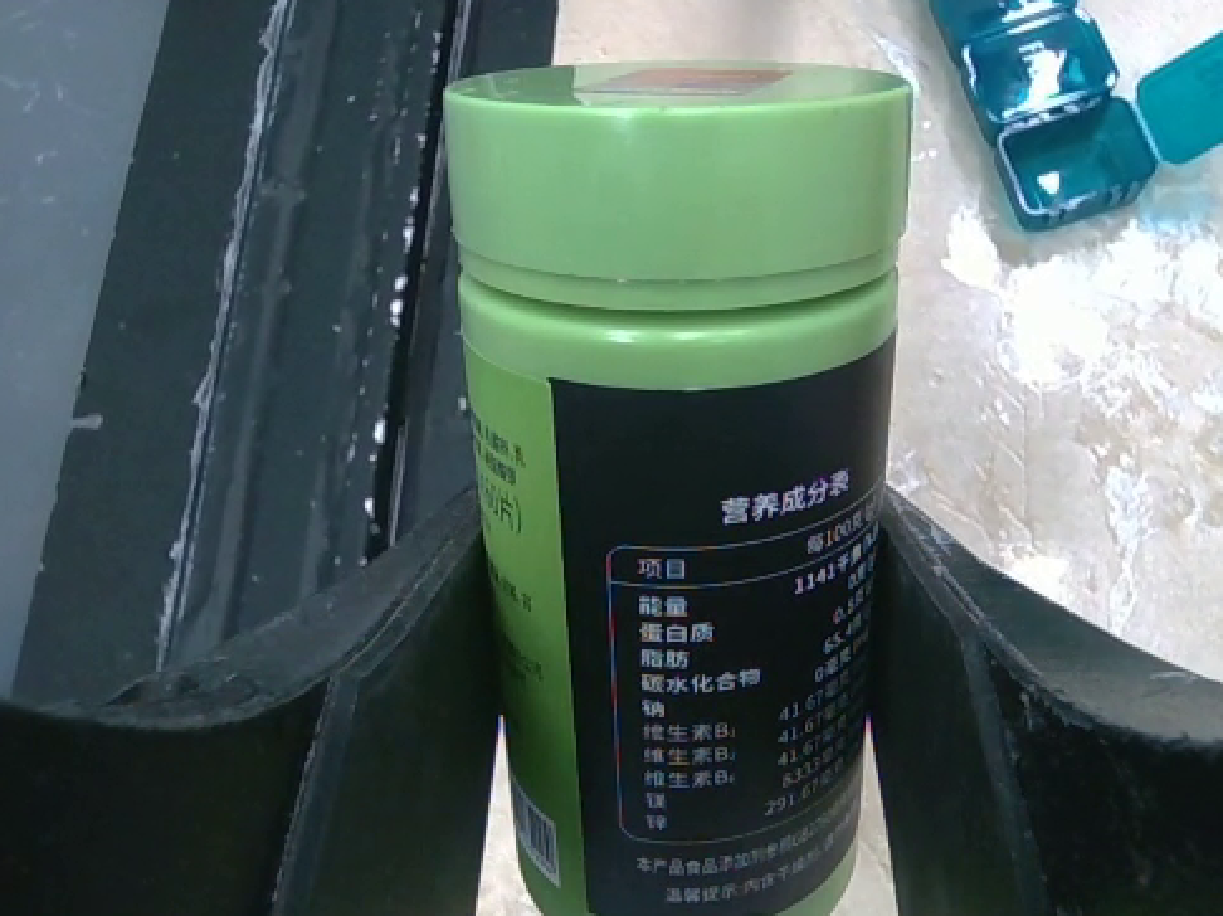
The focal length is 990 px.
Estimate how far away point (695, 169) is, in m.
0.085
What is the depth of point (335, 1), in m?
0.356
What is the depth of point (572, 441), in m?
0.096
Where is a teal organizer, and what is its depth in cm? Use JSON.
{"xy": [1075, 149], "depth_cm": 28.5}
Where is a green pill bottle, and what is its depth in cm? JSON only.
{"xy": [680, 230], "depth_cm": 8.6}
